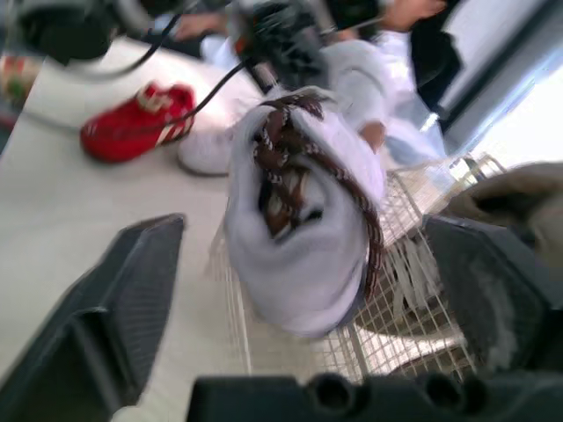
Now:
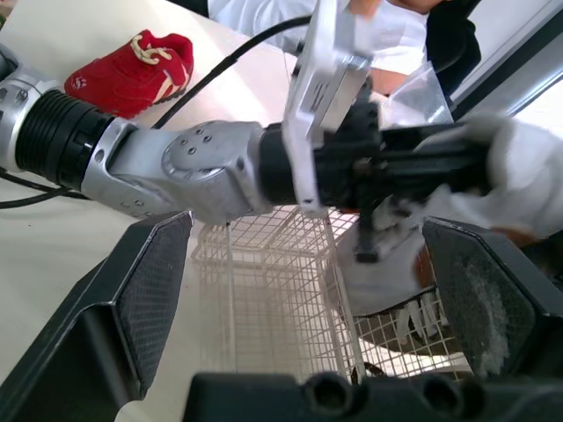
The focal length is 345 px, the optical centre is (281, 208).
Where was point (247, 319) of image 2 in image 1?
[260, 322]
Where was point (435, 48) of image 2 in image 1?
[422, 60]
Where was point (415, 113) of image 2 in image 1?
[408, 125]
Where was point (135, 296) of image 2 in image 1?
on the gripper
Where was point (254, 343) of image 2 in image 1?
[268, 343]
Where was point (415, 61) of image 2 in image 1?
[406, 77]
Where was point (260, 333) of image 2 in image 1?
[273, 334]
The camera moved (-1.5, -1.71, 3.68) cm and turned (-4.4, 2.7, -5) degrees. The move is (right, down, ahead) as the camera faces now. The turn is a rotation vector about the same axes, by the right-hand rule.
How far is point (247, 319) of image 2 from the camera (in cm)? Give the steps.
In image 1: (260, 322)
Lens distortion: small
Corrected for the turn = (260, 322) rotated by (4.4, -2.7, 5) degrees = (236, 291)
Parallax in y = 291 - 319 = -28 px
Pixels from centre = 291 - 208 = 83 px
Depth = (focal length × move down - pixels from centre × move ahead) / parallax = (345 × (-1.71) - 83 × 3.68) / (-28) = (-589.95 - 305.44) / (-28) = -895.39 / (-28) = 32.0 cm
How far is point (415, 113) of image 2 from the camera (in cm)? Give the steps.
In image 1: (408, 125)
Lens distortion: small
Corrected for the turn = (408, 125) rotated by (4.4, -2.7, 5) degrees = (400, 109)
Parallax in x = 400 - 415 = -15 px
Pixels from centre = 400 - 281 = 119 px
Depth = (focal length × move right - pixels from centre × move ahead) / parallax = (345 × (-1.5) - 119 × 3.68) / (-15) = (-517.5 - 437.92) / (-15) = -955.42 / (-15) = 63.7 cm
